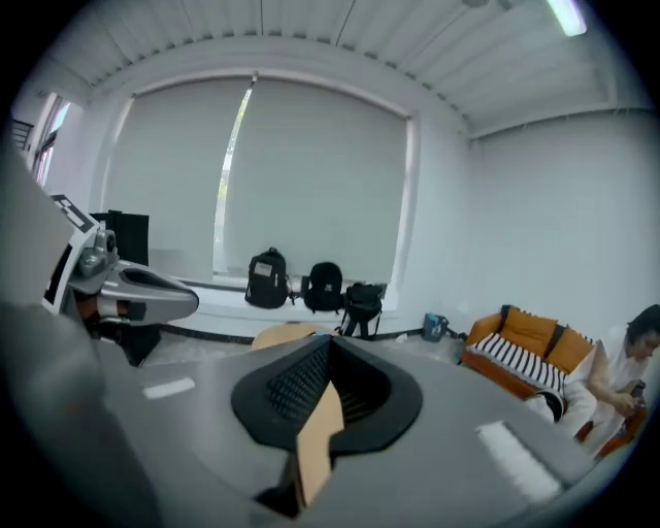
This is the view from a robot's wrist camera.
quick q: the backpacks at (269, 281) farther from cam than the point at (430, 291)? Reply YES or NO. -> NO
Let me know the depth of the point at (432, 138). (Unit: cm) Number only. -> 133.1
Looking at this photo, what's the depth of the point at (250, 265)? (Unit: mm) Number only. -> 1191
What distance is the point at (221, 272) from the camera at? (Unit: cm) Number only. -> 127.6
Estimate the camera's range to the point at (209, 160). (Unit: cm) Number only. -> 106.0
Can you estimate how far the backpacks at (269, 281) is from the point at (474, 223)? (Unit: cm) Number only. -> 250.3
